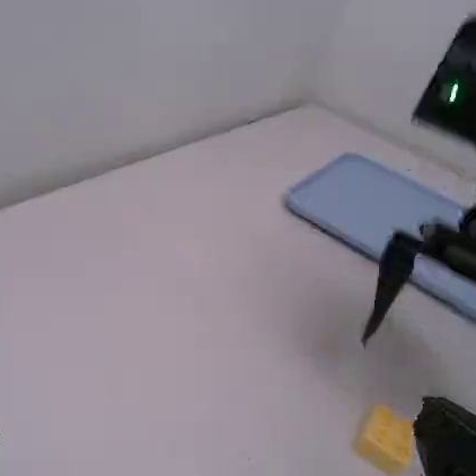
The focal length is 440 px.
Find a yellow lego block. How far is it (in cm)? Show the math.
Location: (382, 442)
Opposite edges: (373, 464), (402, 416)
Size in the image = √((402 − 373)² + (464 − 416)²) = 56 px
True size ≈ 4.2 cm
Depth = focal length × true size ÷ size in the image = 440 × 4.2 ÷ 56 = 33.0 cm
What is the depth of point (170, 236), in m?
0.459
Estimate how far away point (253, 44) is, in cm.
65.6
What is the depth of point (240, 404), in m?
0.324
